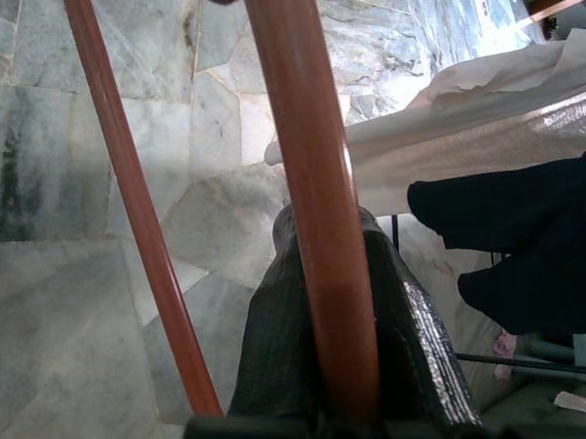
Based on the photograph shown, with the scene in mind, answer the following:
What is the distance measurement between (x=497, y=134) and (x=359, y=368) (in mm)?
526

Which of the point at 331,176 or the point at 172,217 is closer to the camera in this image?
the point at 331,176

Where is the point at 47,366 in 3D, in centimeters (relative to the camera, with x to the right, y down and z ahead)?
(-41.6, 25.6, 62.8)

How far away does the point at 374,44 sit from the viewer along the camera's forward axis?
1230 mm

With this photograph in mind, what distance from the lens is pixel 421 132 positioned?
533mm

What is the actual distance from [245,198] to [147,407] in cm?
47.7

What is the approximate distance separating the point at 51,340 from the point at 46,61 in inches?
19.36

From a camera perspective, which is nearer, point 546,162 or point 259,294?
point 259,294

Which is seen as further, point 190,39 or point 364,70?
point 364,70

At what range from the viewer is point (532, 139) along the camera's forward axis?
18.59 inches

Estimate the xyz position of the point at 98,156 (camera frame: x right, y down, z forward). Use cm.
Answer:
(-36.3, -11.3, 69.3)

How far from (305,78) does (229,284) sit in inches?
31.77

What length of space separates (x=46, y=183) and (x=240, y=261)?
0.410 m

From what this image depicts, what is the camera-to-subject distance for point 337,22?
1.124 m

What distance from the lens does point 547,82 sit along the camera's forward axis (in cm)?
41.1

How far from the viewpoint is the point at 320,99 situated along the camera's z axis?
2.42 inches

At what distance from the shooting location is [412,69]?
135.8 centimetres

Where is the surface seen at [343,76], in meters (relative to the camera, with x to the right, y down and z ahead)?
(0.161, -0.429, 1.123)

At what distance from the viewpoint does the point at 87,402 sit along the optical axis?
2.166 feet

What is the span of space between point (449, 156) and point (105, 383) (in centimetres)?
71.5

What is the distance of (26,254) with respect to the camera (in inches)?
24.38

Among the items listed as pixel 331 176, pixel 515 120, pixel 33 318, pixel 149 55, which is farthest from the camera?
pixel 149 55

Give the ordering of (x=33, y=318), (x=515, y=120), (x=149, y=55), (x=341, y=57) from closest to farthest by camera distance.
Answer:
(x=515, y=120) → (x=33, y=318) → (x=149, y=55) → (x=341, y=57)
